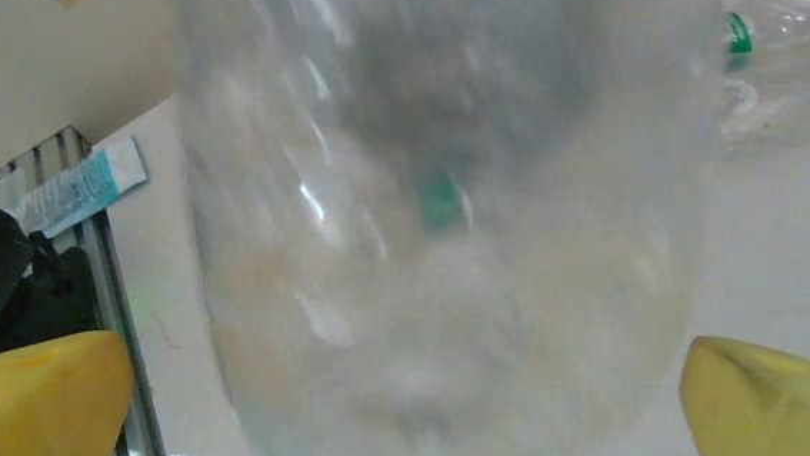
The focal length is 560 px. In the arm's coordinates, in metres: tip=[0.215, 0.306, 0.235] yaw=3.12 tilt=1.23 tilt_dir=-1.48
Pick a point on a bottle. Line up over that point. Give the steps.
Bottle: pixel (793, 25)
Going straight down, the gripper lands: below the picture
Offset right in the picture ≈ 0.198 m
Offset up in the picture ≈ 0.255 m
Picture right, in the arm's axes = (cos(yaw), sin(yaw)) = (cos(3.12), sin(3.12)) = (-1.000, 0.022)
Picture up, in the arm's axes = (-sin(yaw), cos(yaw)) = (-0.022, -1.000)
Move = offset right × picture right + offset up × picture up = 0.198 × (-1.000, 0.022) + 0.255 × (-0.022, -1.000) = (-0.204, -0.251) m
Target = tip + move = (0.215, 0.306) + (-0.204, -0.251) = (0.011, 0.055) m
Length of the move = √((-0.204)² + (-0.251)²) = 0.323 m
Lined up to begin with (within 0.02 m)? 0.323 ≥ 0.02, so no
